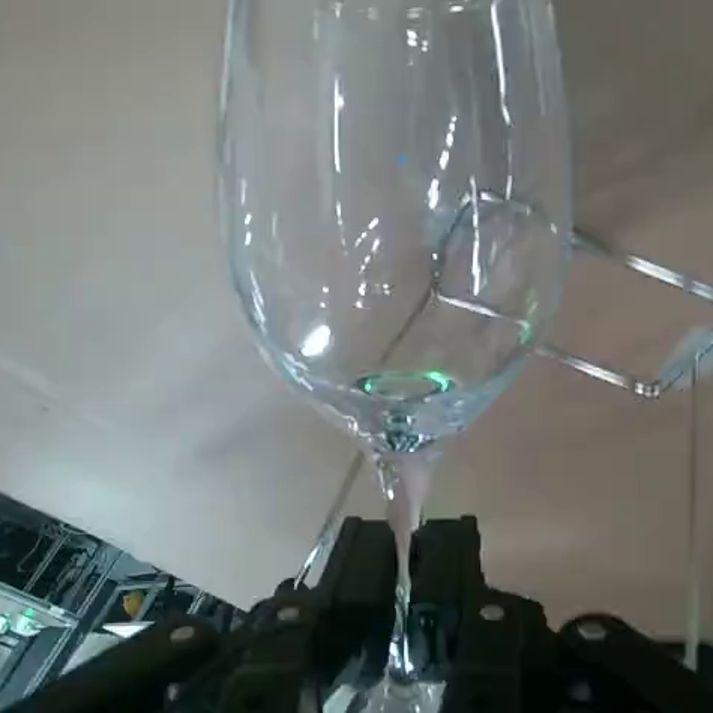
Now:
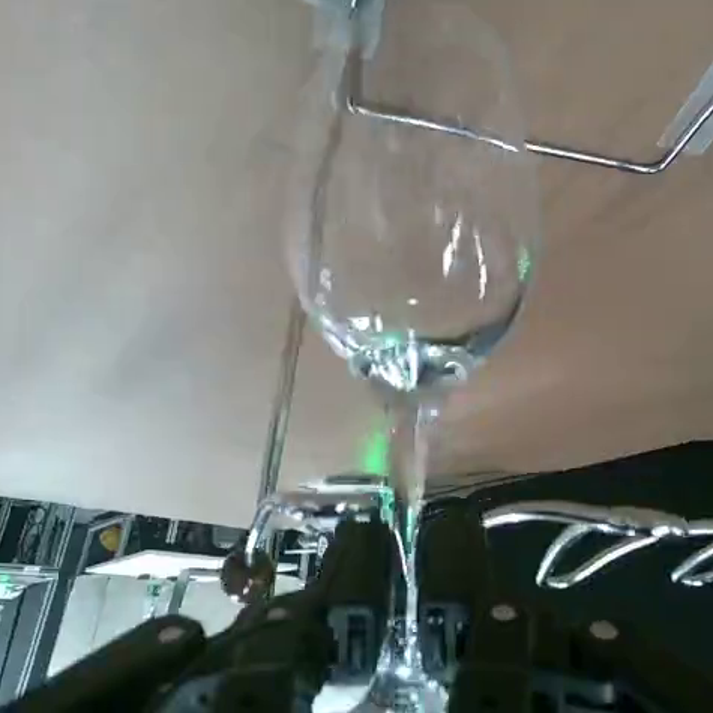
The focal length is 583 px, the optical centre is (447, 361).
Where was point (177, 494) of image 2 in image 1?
[219, 567]
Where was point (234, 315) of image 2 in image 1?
[321, 424]
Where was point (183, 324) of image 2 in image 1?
[281, 421]
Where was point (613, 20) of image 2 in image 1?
[619, 295]
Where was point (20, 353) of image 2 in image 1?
[154, 412]
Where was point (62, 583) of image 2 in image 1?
[75, 634]
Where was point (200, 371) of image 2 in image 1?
[280, 460]
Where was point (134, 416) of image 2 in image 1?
[214, 484]
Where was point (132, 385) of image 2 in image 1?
[224, 458]
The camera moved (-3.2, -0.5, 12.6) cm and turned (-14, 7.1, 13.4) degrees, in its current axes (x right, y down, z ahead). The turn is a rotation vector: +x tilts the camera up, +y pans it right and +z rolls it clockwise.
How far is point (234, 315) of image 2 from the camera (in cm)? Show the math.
In image 1: (321, 424)
Lens distortion: small
Without the rotation = (321, 424) rotated by (14, -7.1, -13.4) degrees = (246, 319)
Disparity in x = 246 − 234 = 12 px
Pixels from centre = 246 − 447 = -201 px
Depth = (focal length × move right − pixels from centre × move ahead) ÷ disparity = (583 × (-3.2) − (-201) × 12.6) ÷ 12 = (-1865.6 − (-2532.6)) ÷ 12 = 667 ÷ 12 = 55.6 cm
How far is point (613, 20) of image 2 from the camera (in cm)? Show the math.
In image 1: (619, 295)
Lens distortion: small
Without the rotation = (619, 295) rotated by (14, -7.1, -13.4) degrees = (514, 116)
Disparity in x = 514 − 613 = -99 px
Pixels from centre = 514 − 447 = 67 px
Depth = (focal length × move right − pixels from centre × move ahead) ÷ disparity = (583 × (-3.2) − 67 × 12.6) ÷ (-99) = (-1865.6 − 844.2) ÷ (-99) = -2709.8 ÷ (-99) = 27.4 cm
